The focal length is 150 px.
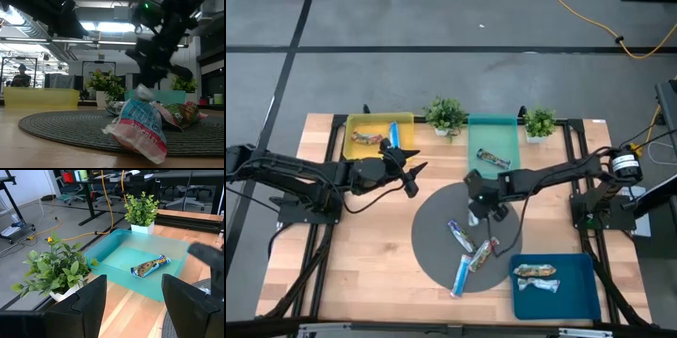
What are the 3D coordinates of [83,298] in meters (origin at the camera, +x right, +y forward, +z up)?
(-0.013, 0.070, -0.021)

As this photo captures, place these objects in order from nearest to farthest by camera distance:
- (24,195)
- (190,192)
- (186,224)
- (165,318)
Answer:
1. (165,318)
2. (186,224)
3. (190,192)
4. (24,195)

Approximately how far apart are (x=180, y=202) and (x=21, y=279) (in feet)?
10.22

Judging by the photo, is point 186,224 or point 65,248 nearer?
point 65,248

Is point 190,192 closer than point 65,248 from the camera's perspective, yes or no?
No

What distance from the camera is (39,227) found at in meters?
3.26

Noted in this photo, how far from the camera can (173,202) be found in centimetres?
306.1

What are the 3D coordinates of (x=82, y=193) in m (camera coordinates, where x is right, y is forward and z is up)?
(-0.850, 4.388, 1.756)

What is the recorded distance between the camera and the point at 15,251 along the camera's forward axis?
99.46 inches

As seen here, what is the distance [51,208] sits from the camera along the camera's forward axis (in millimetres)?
4294

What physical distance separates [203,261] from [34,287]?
30.5 centimetres

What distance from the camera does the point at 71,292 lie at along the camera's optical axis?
34.0 centimetres

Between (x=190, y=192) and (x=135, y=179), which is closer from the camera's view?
(x=135, y=179)

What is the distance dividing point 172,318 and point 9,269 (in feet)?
8.22

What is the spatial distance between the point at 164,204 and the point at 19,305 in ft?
9.75

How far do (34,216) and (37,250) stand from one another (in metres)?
1.79

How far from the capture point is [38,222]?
3.48 metres

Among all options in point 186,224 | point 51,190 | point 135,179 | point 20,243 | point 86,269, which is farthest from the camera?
point 51,190

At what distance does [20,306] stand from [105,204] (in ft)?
9.87

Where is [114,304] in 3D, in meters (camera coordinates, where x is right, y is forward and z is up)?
(0.007, 0.370, -0.125)

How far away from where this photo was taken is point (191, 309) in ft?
0.21

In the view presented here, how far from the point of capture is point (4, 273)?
80.56 inches

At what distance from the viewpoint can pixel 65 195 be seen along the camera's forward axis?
472.3 centimetres
